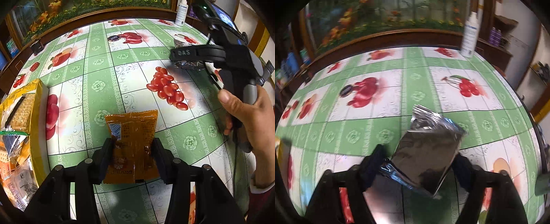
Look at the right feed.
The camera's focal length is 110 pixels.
> Estimate the distance between the camera and the silver packet at (426, 146).
9.3 cm
> Estimate depth: the spot at pixel (456, 98).
16.7 cm
> How far is the white bottle at (470, 36) from me, looking through this camera?
21.8 cm
> Give me the range from the camera to the spot at pixel (379, 135).
13.1 cm
> Determine whether the spot at pixel (369, 180) is positioned at a distance of less than 10 cm from the camera. Answer yes or no.
yes
